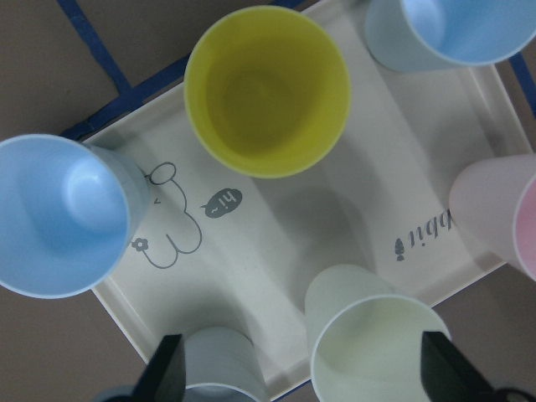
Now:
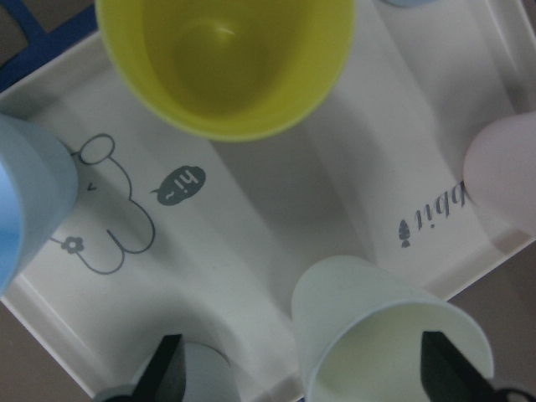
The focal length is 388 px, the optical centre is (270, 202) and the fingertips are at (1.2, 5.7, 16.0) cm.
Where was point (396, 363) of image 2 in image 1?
[383, 349]
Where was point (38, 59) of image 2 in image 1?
[126, 106]
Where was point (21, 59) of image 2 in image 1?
[113, 106]
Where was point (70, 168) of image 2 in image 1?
[144, 187]
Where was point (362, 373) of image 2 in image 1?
[356, 356]
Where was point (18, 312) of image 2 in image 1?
[100, 296]
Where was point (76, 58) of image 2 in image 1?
[153, 107]
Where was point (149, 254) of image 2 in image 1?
[196, 254]
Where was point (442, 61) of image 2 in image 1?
[433, 114]
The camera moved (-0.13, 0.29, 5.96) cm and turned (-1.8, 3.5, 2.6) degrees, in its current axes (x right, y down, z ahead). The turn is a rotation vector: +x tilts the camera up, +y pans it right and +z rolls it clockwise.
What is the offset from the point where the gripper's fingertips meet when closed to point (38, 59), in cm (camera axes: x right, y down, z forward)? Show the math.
Match in image 1: (126, 106)
Lens distortion: small
Corrected for the turn = (126, 106) rotated by (1.8, -3.5, -2.6) degrees = (92, 98)
Shift in x = 92 - 38 = 54 px
Pixels from centre = 92 - 270 = -178 px
Depth = (focal length · move right - pixels from centre · move ahead) / shift = (388 · (-0.13) - (-178) · 5.96) / 54 = (-50.44 - (-1060.88)) / 54 = 1010.44 / 54 = 18.7 cm
Right of the camera = (x - centre x) · depth / focal length = (38 - 270) · 18.7 / 388 = -11.2 cm
Down from the camera = (y - centre y) · depth / focal length = (59 - 202) · 18.7 / 388 = -6.9 cm
From the fingertips = (right, down, depth) - fingertips = (-11.2, -6.9, 18.7) - (1.2, 5.7, 16.0) = (-12.4, -12.6, 2.7) cm
Between the fingers? no
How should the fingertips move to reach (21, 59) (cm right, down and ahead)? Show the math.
Match in image 1: (113, 106)
Lens distortion: small
Corrected for the turn = (113, 106) rotated by (1.8, -3.5, -2.6) degrees = (79, 98)
Shift in x = 79 - 21 = 58 px
Pixels from centre = 79 - 270 = -191 px
Depth = (focal length · move right - pixels from centre · move ahead) / shift = (388 · (-0.13) - (-191) · 5.96) / 58 = (-50.44 - (-1138.36)) / 58 = 1087.92 / 58 = 18.8 cm
Right of the camera = (x - centre x) · depth / focal length = (21 - 270) · 18.8 / 388 = -12.1 cm
Down from the camera = (y - centre y) · depth / focal length = (59 - 202) · 18.8 / 388 = -6.9 cm
From the fingertips = (right, down, depth) - fingertips = (-12.1, -6.9, 18.8) - (1.2, 5.7, 16.0) = (-13.3, -12.6, 2.8) cm
Between the fingers? no
